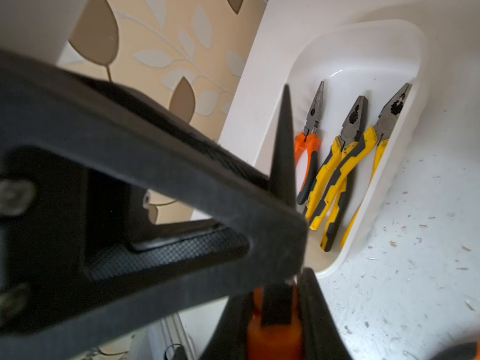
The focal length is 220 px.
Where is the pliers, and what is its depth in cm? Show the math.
Position in the image: (336, 167)
Edge pixels: (317, 228), (364, 96)
Size in the image = sqrt((364 - 317)^2 + (228 - 96)^2) = 140 px
True size ≈ 15.1 cm
Distance = focal length * true size / size in the image = 220 * 15.1 / 140 = 23.7 cm
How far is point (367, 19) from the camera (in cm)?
28.8
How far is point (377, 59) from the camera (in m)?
0.26
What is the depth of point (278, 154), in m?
0.07
